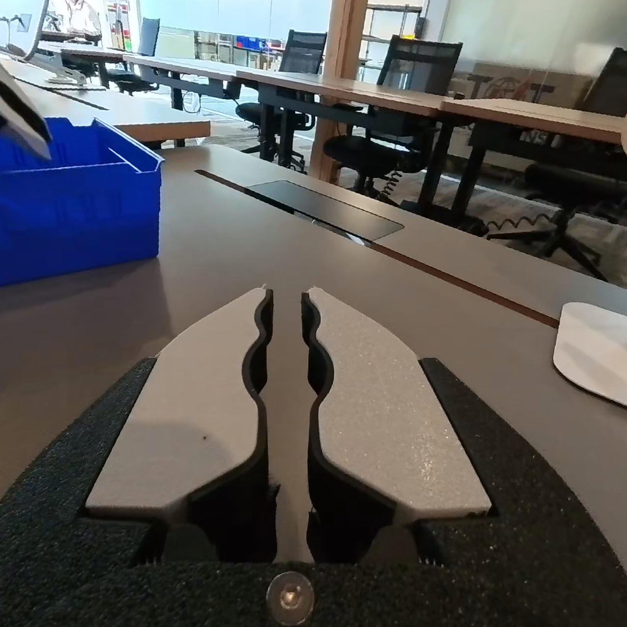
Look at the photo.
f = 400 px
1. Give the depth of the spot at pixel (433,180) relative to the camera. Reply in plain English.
Measured from the camera, the spot at pixel (433,180) is 209.0 centimeters away.
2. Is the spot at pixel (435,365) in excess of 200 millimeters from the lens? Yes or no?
No.
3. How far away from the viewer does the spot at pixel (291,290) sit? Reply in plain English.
From where the picture was taken, the spot at pixel (291,290) is about 40.6 centimeters away.
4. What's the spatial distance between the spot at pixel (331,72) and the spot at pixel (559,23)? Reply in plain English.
Measured in 3D, the distance from the spot at pixel (331,72) to the spot at pixel (559,23) is 177.6 centimeters.
